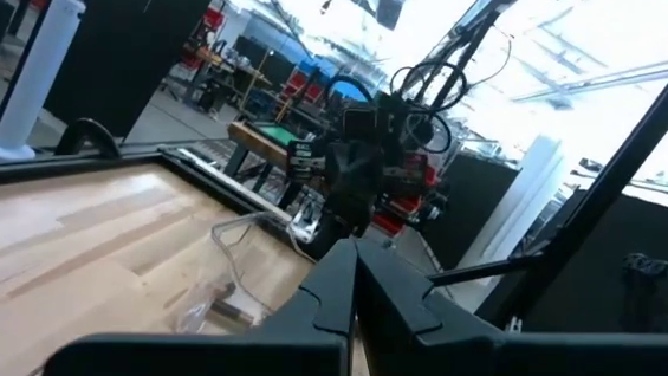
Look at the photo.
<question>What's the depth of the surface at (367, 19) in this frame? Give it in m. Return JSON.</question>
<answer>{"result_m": 5.08}</answer>
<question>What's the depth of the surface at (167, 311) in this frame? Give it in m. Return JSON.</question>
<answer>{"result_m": 0.39}</answer>
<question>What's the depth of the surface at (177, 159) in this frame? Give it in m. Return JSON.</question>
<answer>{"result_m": 0.78}</answer>
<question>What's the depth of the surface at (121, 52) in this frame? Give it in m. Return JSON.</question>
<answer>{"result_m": 2.76}</answer>
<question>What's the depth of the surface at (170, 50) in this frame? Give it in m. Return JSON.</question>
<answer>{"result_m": 3.18}</answer>
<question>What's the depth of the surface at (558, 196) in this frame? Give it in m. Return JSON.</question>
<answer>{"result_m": 4.35}</answer>
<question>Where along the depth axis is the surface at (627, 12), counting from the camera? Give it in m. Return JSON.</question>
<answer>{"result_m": 3.68}</answer>
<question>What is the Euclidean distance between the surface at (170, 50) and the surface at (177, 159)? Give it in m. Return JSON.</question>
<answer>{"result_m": 2.84}</answer>
